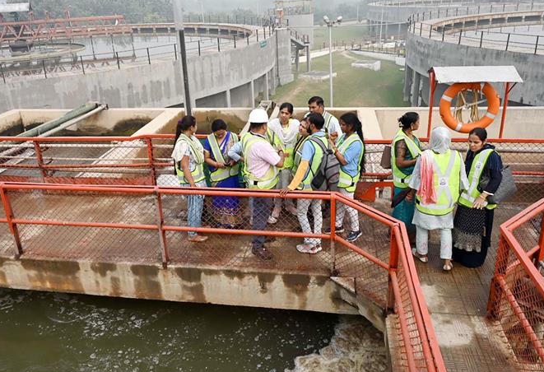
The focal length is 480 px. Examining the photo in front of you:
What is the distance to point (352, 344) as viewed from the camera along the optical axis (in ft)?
18.0

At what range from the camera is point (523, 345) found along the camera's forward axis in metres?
4.20

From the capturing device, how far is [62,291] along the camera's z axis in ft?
19.7

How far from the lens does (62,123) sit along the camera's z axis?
11.3 metres

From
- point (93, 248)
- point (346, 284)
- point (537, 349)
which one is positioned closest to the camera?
point (537, 349)

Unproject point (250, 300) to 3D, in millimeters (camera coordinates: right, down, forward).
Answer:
(-245, 1324, 5513)

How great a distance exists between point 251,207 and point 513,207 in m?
3.85

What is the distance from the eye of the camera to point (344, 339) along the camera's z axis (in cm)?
558

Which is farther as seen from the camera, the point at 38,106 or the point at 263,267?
the point at 38,106

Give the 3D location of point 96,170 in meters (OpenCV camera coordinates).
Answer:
(-2.96, -0.26, 8.11)

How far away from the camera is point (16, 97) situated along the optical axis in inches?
726

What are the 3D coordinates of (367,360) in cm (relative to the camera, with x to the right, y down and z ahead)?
(105, 193, 525)

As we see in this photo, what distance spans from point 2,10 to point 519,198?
35.6 m

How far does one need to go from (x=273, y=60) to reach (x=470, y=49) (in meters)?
15.3

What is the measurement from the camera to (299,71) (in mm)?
41958

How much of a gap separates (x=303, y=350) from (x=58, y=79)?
57.2ft

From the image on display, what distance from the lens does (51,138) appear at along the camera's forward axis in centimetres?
764

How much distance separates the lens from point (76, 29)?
124 feet

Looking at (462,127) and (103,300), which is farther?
(462,127)

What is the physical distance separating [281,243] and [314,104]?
1771mm

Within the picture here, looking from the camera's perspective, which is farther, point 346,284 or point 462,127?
point 462,127

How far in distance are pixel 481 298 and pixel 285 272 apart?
2.01 m

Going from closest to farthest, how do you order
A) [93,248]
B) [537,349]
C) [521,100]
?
[537,349], [93,248], [521,100]
